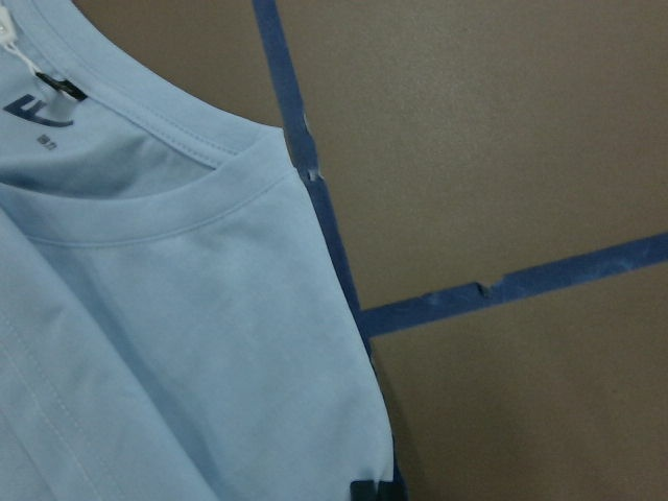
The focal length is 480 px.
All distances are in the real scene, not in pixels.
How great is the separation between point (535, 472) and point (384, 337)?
0.214ft

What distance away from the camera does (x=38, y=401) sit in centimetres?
16.6

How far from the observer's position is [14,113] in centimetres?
20.4

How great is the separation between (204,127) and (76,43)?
7.6 cm

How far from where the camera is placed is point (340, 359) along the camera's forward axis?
0.553 ft

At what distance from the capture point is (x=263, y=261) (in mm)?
180

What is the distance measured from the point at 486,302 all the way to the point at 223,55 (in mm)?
148

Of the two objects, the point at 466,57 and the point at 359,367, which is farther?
the point at 466,57

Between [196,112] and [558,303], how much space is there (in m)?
0.158

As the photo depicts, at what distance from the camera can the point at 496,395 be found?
0.165 m

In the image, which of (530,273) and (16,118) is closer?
(530,273)

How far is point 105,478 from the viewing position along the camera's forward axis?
0.156 m

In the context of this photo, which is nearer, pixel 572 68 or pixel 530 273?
pixel 530 273

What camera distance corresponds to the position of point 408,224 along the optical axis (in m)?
0.183

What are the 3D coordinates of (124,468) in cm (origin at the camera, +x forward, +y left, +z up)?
(15.6, 6.8, -7.1)

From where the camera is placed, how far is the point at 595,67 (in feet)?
0.640

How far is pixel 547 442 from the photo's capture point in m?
0.160

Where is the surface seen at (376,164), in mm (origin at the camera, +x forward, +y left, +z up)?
(190, -16, 33)

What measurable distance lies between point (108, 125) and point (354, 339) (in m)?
0.132

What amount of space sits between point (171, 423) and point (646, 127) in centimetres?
20.9

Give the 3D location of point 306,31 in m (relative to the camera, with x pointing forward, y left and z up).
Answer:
(0.208, 0.012, 0.093)
